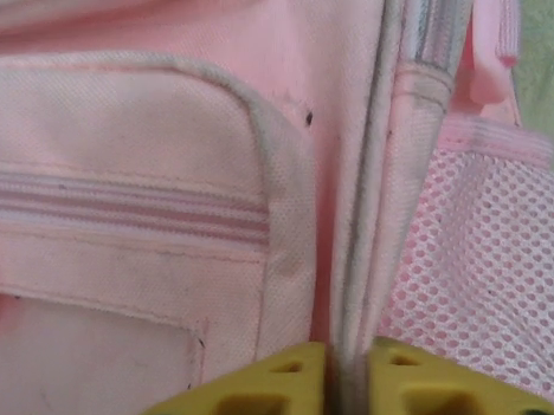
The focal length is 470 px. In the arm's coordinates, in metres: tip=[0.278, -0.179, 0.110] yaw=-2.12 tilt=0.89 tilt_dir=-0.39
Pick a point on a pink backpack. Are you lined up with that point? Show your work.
Pink backpack: at (197, 234)
Going straight down, the gripper lands at: (348, 365)
Error right in the picture ≈ -0.037 m
Error up in the picture ≈ 0.030 m
Picture right, in the arm's axes = (cos(yaw), sin(yaw)) = (cos(-2.12), sin(-2.12)) = (-0.522, -0.853)
Picture up, in the arm's axes = (-sin(yaw), cos(yaw)) = (0.853, -0.522)
Move = error right × picture right + error up × picture up = -0.037 × (-0.522, -0.853) + 0.030 × (0.853, -0.522) = (0.045, 0.016) m
Goal = tip + move = (0.278, -0.179) + (0.045, 0.016) = (0.323, -0.163) m
Length of the move = √(0.045² + 0.016²) = 0.048 m
Lined up (within 0.02 m)? 0.048 ≥ 0.02, so no
